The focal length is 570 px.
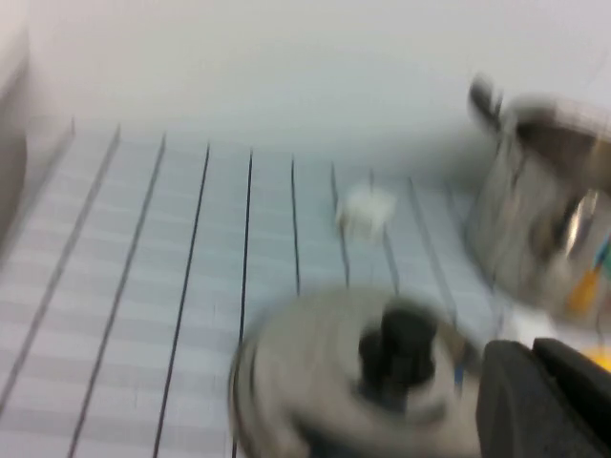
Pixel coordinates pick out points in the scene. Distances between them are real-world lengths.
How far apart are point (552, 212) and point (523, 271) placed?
0.069m

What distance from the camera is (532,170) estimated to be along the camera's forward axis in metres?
0.512

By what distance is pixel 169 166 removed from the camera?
0.625 m

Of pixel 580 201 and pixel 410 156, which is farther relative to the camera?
pixel 410 156

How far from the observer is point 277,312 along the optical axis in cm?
44.4

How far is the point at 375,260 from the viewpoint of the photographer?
1.882 feet

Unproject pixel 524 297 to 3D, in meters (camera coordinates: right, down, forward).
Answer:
(0.213, 0.058, 0.556)

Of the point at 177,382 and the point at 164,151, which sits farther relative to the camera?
the point at 164,151

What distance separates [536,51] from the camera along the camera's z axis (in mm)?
646

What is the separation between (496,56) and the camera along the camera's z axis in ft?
2.121

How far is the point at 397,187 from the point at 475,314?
0.224m

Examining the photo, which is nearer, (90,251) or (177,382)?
(177,382)

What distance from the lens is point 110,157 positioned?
0.612m

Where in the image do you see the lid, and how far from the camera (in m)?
(325, 383), 0.377 m

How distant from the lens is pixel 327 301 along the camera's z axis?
45.7cm

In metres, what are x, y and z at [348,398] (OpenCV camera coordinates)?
(0.030, 0.102, 0.365)

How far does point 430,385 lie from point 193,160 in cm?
38.4

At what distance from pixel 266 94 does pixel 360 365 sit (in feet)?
1.218

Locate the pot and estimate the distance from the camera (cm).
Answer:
[544, 230], 51.7 cm
